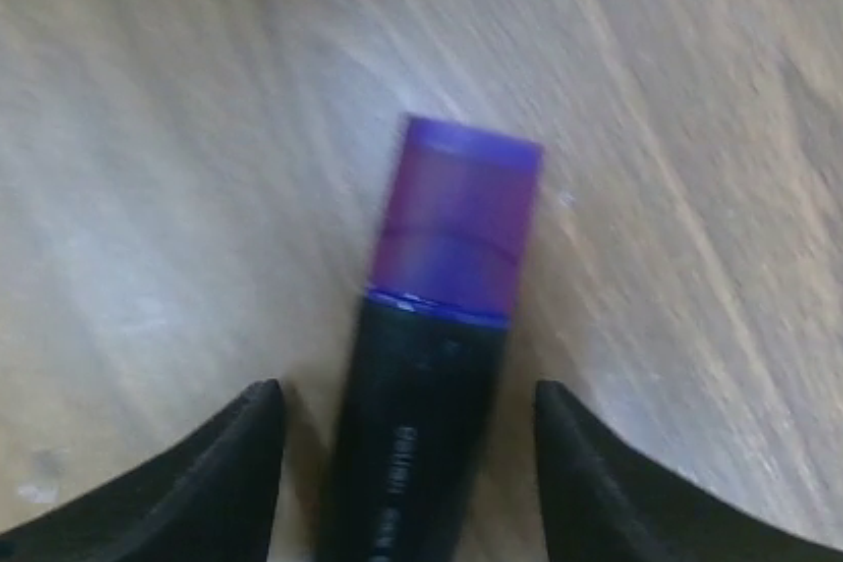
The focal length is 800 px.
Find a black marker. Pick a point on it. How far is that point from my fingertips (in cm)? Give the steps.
Where the fingertips would meet: pixel (406, 401), depth ≈ 14.9 cm
Black marker: pixel (444, 275), depth ≈ 13.8 cm
Forward = object depth - fingertip depth = 13.8 - 14.9 = -1.1 cm
Right of the fingertips ≈ 0.7 cm
Down from the fingertips ≈ -2.3 cm
Distance = √(forward² + right² + down²) = √((-1.1)² + 0.7² + (-2.3)²) = 2.6 cm
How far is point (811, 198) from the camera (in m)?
0.152
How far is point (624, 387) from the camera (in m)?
0.155
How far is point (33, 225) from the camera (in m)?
0.156
